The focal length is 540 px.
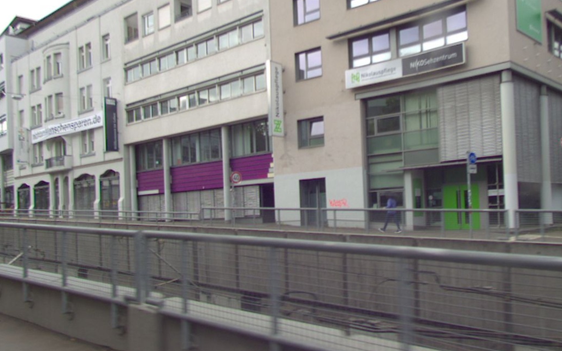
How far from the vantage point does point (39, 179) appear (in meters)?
52.1

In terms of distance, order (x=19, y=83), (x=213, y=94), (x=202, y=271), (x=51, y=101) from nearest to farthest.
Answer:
(x=202, y=271) → (x=213, y=94) → (x=51, y=101) → (x=19, y=83)

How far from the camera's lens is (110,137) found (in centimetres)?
4205

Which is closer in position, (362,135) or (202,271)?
(202,271)

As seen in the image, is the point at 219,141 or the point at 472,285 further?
the point at 219,141

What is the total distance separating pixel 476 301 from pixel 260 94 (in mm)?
22995

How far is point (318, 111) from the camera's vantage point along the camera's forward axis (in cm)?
2921

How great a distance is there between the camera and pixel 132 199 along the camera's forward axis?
41902 millimetres

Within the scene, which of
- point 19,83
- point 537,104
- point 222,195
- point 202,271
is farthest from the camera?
point 19,83

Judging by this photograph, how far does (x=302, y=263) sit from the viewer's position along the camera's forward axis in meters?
14.1

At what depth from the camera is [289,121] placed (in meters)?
30.5

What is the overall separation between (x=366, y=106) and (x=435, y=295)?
57.5 ft

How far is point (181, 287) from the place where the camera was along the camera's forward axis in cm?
1789

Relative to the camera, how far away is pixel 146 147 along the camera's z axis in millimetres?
41841

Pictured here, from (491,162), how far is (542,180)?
3767 mm

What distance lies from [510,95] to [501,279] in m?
13.9

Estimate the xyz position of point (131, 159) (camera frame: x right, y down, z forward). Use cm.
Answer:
(-1131, -119, 4210)

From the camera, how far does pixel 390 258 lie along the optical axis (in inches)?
480

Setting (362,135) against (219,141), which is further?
(219,141)

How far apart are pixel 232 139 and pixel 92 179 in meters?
17.0

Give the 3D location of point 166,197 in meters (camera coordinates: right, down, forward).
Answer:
(-8.05, 1.52, 38.81)

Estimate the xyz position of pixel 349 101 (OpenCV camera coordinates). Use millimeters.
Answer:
(3529, -3637, 27870)

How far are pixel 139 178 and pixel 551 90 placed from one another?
28980 millimetres
